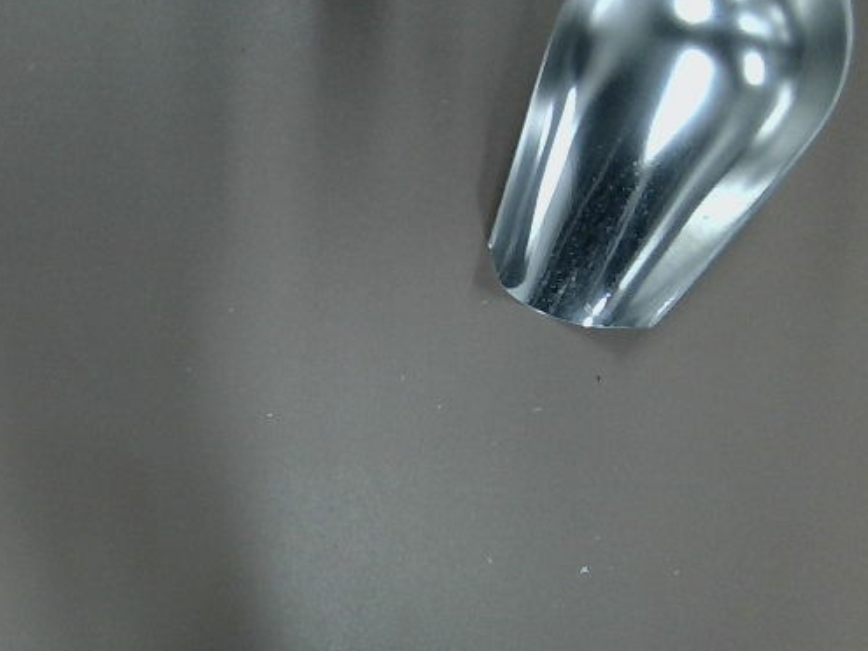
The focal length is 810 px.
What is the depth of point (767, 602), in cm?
33.3
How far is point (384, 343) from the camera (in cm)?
31.5
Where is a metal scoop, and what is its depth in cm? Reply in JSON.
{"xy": [675, 113], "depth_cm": 27.6}
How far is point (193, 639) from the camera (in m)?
0.328
